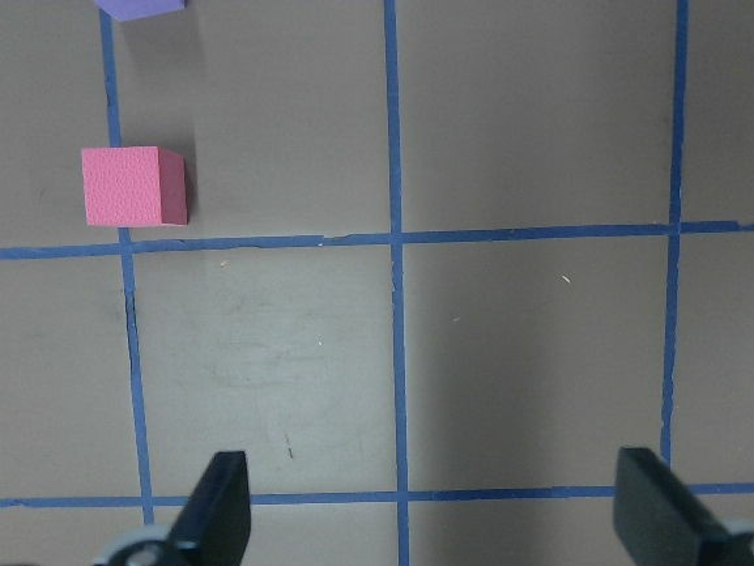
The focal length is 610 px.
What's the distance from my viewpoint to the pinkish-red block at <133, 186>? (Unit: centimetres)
47.1 centimeters

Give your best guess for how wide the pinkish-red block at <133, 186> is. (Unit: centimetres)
7.8 centimeters

